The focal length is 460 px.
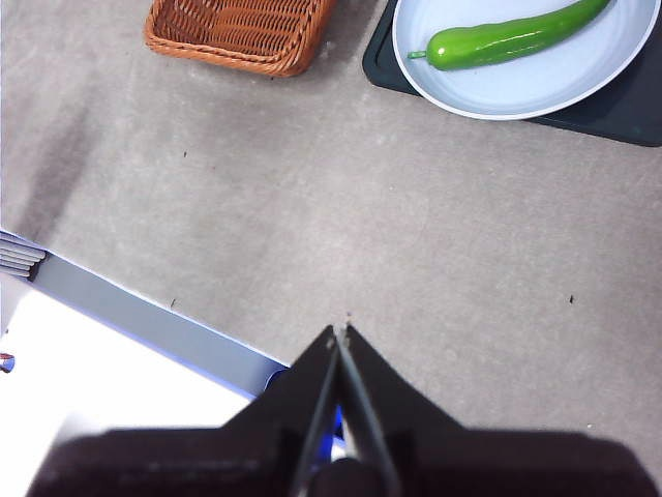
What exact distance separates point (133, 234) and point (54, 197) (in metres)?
0.139

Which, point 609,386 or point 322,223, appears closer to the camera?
point 609,386

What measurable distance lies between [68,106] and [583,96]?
22.61 inches

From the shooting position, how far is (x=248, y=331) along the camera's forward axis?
0.419 metres

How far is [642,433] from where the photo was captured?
300 millimetres

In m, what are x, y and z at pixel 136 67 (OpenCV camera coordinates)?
(-0.242, -0.214, 0.559)

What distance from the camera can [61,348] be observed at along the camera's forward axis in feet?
1.596

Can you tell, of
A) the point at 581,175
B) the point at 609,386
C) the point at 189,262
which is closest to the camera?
the point at 609,386

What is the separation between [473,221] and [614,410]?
162mm

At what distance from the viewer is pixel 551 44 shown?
1.210ft

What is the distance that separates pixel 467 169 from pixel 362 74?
0.470 ft

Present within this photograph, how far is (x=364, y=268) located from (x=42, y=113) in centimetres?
48.8

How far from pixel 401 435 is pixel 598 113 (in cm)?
36.6

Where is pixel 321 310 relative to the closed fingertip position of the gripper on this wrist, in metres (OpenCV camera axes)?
(-0.017, 0.025, 0.276)

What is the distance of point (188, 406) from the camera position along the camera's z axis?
42.0 cm

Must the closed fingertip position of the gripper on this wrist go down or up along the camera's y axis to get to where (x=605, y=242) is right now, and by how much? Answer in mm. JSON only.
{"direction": "up", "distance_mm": 33}

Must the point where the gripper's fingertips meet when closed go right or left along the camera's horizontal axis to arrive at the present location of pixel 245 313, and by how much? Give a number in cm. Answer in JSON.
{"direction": "left", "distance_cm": 8.6}

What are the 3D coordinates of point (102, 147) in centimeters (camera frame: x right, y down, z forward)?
(-27.4, -11.5, 54.4)

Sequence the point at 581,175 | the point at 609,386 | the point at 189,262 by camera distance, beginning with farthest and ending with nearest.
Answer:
1. the point at 189,262
2. the point at 581,175
3. the point at 609,386

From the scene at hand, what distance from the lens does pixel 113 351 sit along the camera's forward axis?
0.463 m

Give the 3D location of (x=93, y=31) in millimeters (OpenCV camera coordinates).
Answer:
(-318, -279, 606)

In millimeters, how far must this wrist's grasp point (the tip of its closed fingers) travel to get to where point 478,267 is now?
262

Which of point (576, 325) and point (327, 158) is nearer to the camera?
point (576, 325)

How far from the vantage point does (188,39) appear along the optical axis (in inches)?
19.90

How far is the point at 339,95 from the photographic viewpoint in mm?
447

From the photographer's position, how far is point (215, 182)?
474 mm

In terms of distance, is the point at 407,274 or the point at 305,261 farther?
the point at 305,261
